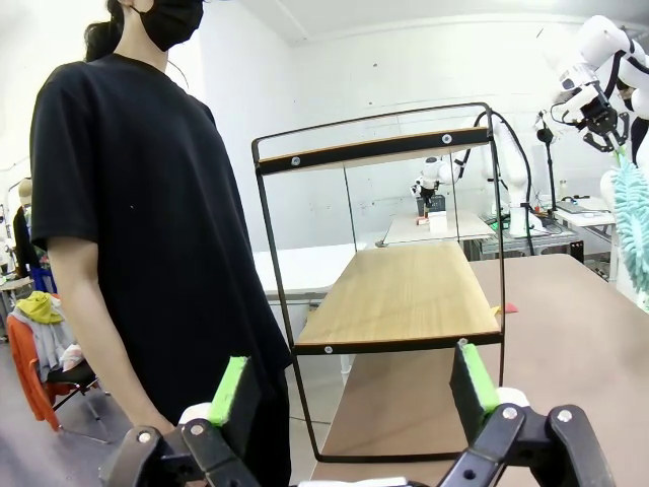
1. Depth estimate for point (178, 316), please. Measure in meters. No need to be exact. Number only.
0.45
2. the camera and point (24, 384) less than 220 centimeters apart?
Yep
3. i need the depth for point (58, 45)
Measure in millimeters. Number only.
1165
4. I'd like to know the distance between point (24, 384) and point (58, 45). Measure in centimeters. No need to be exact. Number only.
164
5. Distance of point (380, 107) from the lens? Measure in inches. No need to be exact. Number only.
125
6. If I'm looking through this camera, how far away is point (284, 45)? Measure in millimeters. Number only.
2946
